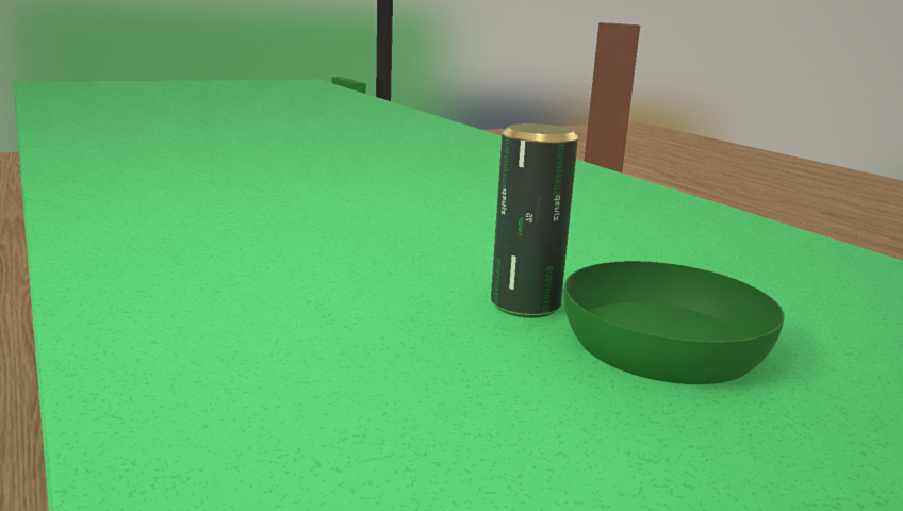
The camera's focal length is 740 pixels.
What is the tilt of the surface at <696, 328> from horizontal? Roughly 0°.
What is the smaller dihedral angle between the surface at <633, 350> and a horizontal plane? Roughly 76°.
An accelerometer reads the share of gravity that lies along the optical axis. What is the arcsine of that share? Roughly 19°.
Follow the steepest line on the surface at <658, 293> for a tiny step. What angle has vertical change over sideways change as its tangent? Roughly 65°.
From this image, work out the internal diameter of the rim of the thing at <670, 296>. Roughly 14.0cm.
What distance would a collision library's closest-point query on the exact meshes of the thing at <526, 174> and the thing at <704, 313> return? Roughly 0.8cm.
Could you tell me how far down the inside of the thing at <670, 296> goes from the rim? Roughly 3.0cm.
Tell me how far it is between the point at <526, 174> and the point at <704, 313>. Roughly 17.6cm.
